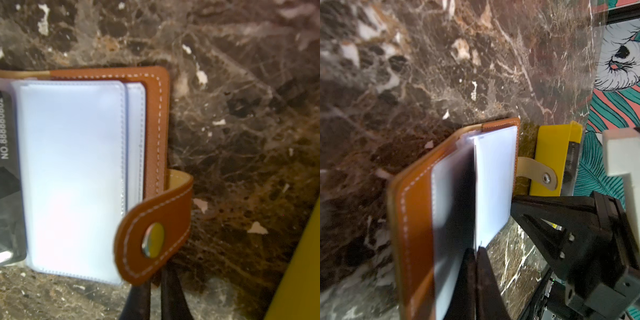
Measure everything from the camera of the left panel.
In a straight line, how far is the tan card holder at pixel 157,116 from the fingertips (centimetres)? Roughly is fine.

Distance is 7 centimetres.

